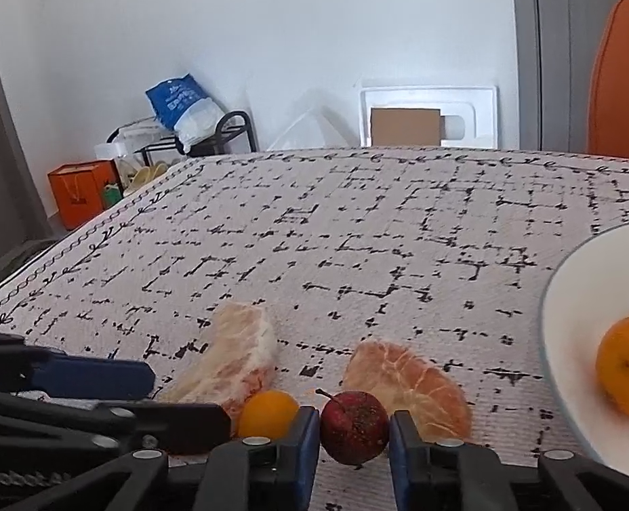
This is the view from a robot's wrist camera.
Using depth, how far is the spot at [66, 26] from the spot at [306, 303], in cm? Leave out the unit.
246.0
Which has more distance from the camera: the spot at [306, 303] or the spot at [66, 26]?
spot at [66, 26]
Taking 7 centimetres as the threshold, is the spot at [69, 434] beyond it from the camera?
Yes
